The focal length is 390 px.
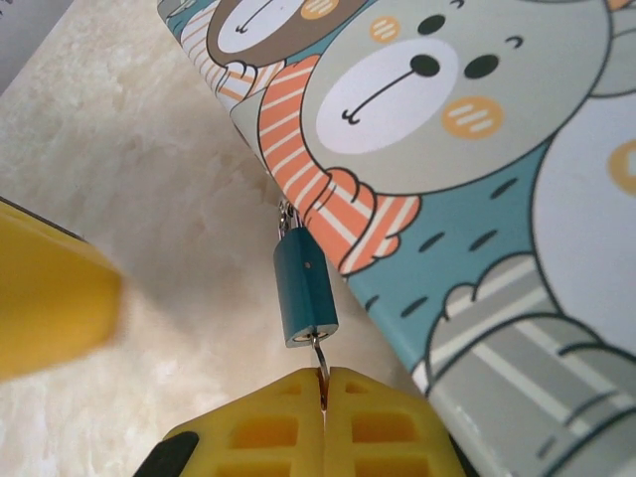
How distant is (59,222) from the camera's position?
0.846 ft

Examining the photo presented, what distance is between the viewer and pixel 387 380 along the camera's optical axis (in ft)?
0.374

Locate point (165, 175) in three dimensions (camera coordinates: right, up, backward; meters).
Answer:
(-0.085, 0.038, -0.217)

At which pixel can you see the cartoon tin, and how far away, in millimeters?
(477, 199), 44 millimeters

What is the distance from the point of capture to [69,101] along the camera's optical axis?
34.6 cm

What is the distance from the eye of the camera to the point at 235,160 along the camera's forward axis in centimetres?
19.2

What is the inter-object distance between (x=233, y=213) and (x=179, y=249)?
0.108 feet

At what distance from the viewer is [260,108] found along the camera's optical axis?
72 mm

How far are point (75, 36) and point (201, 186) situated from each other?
366 mm

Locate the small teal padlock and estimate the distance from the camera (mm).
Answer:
[303, 288], 88 mm

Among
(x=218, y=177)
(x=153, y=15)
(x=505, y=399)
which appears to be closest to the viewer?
(x=505, y=399)

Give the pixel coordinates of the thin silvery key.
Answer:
[320, 350]

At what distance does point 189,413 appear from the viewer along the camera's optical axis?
14.3cm

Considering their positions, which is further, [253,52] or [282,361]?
[282,361]

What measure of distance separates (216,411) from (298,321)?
0.026 metres

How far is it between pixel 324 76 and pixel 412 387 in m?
0.085

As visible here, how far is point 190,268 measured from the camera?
176 millimetres

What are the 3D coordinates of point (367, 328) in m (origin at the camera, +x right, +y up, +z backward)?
(0.015, -0.027, -0.124)

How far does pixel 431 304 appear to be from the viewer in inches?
1.66

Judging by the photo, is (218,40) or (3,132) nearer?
(218,40)
